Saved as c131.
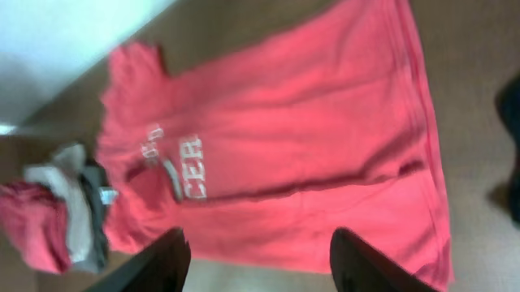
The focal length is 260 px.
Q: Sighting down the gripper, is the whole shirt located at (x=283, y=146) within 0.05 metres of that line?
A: nope
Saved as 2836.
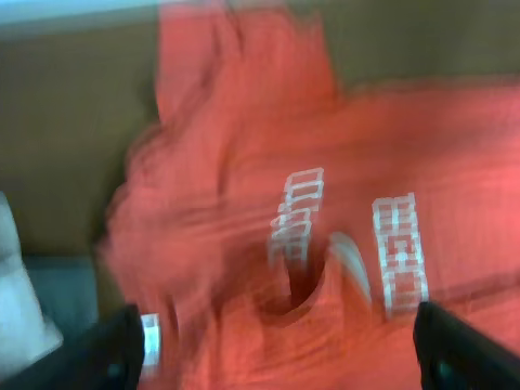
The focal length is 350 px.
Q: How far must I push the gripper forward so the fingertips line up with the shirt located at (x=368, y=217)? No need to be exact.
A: 0.26 metres
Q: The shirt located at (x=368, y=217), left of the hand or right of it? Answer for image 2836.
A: right
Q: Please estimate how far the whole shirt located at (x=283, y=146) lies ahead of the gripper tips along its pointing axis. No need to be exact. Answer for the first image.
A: 0.29 metres
